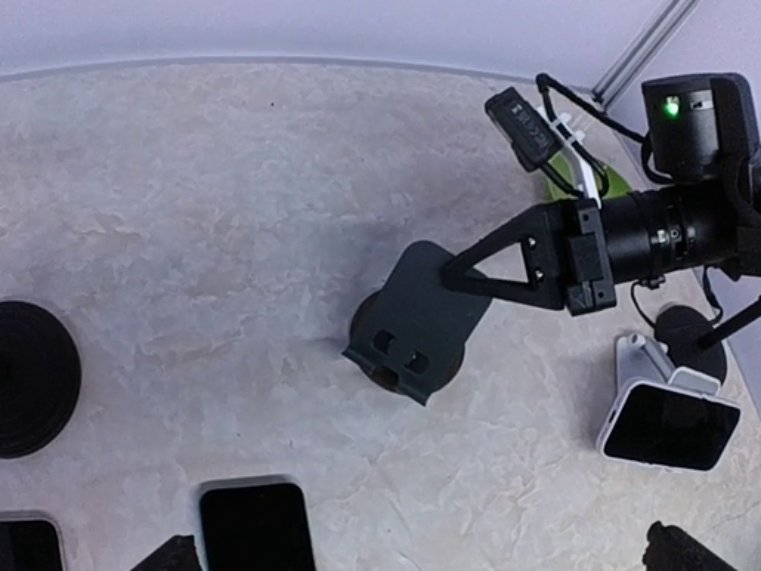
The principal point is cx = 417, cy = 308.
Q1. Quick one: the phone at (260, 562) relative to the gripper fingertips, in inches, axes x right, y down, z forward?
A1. -4.0, 4.4, 8.0

